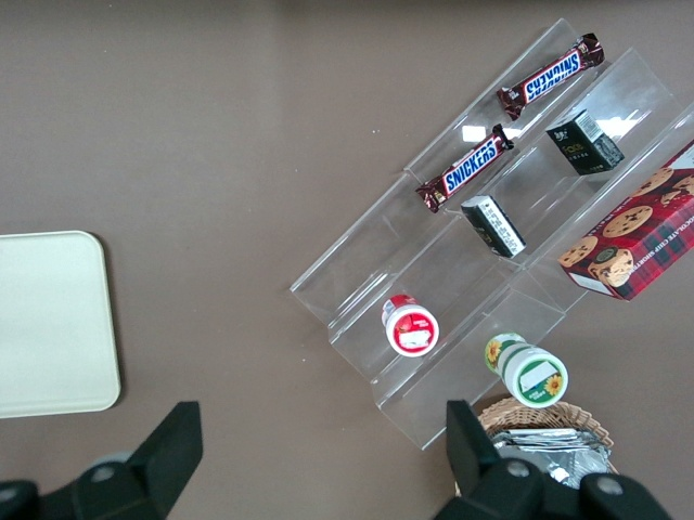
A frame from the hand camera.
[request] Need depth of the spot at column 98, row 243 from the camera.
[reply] 593 mm.
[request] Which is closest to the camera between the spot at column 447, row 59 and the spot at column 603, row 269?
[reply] The spot at column 603, row 269.
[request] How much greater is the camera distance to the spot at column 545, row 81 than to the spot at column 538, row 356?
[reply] 132 mm.
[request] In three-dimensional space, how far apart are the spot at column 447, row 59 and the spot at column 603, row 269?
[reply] 356 mm.
